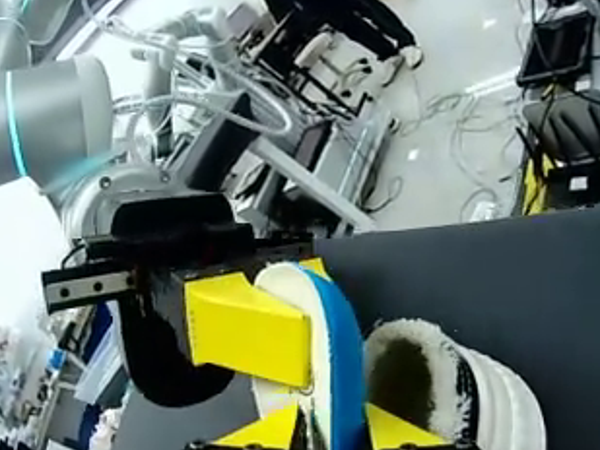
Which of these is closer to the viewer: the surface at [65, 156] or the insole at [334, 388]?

The insole at [334, 388]

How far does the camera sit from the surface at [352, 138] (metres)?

1.82 meters

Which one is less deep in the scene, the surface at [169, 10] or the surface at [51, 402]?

The surface at [51, 402]

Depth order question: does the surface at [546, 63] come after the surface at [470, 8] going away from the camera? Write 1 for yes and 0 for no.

0

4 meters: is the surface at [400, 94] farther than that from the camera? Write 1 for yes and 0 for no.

0

